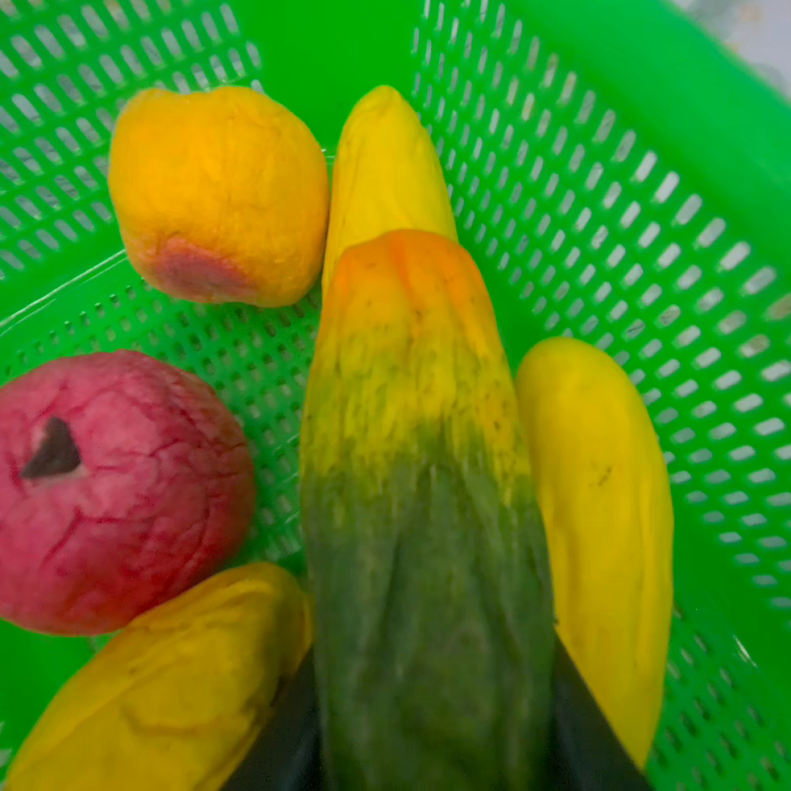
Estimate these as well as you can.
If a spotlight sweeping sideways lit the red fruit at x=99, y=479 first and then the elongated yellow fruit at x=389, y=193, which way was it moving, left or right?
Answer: Right.
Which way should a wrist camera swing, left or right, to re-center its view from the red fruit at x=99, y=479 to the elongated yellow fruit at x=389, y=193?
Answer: Right.
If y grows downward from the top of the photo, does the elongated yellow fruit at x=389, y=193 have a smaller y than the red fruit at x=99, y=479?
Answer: Yes.
